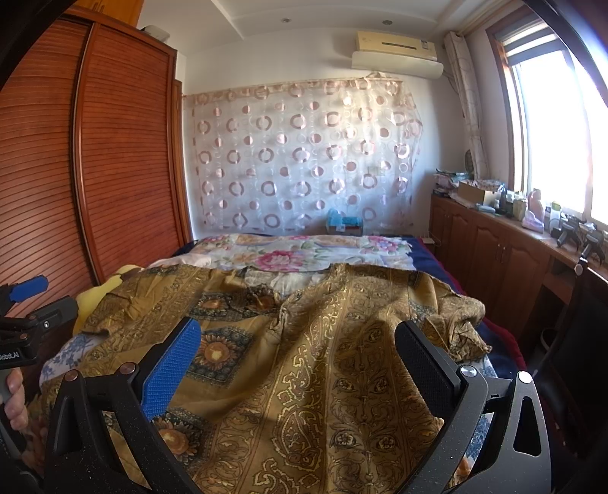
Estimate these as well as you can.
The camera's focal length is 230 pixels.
Which is closest to the camera between the spot at pixel <228, 104> and the bed at pixel <429, 258>?
(A) the spot at pixel <228, 104>
(B) the bed at pixel <429, 258>
B
How far from the camera would you say the floral quilt at pixel <289, 251> is?
(A) 1.36 metres
(B) 3.77 metres
(C) 2.27 metres
(D) 0.82 metres
A
whether the spot at pixel <266, 276> is farther from the viewer than the spot at pixel <225, 438>
(A) No
(B) Yes
B
Please tell me the depth of the spot at pixel <192, 213> as seen from the camera.
(A) 6.80 metres
(B) 2.29 metres
(C) 3.95 metres
B
Compute the depth of the spot at pixel <228, 149> in camera coordinates.
(A) 2.03 metres
(B) 1.17 metres
A
Tell me how far into the scene the spot at pixel <204, 186> sits, measured from the camera.
(A) 6.32 metres
(B) 2.18 metres
(C) 3.71 metres
(D) 10.76 metres
B
